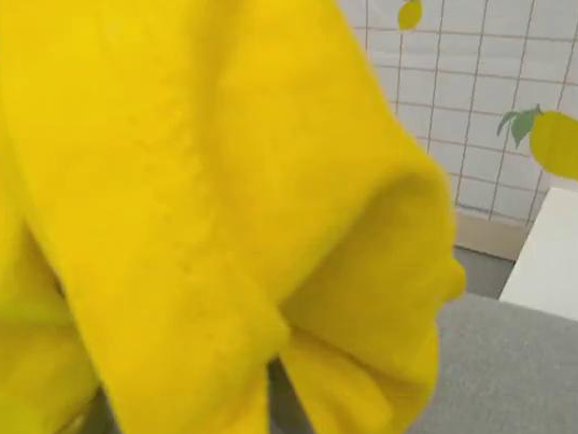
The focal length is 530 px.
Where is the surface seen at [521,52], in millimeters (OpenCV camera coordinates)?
(268, -193, 707)

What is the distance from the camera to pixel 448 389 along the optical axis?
0.894ft

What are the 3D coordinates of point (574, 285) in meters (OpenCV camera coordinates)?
(0.302, 0.076, 0.633)

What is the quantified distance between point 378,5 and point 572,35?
8.84 inches

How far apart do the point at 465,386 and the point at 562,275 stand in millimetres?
430

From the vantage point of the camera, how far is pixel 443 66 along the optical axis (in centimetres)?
75.6

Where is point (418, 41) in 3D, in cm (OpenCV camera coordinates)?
(16.1, -22.7, 75.4)

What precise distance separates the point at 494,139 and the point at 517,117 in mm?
40

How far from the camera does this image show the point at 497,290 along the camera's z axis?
774 mm

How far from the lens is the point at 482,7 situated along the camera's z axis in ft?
2.287

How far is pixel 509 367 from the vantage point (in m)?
0.284

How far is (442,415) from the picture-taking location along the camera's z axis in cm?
26.1

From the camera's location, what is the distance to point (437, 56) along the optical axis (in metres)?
0.754

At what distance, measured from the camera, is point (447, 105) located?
0.782m

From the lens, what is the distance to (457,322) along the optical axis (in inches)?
12.32
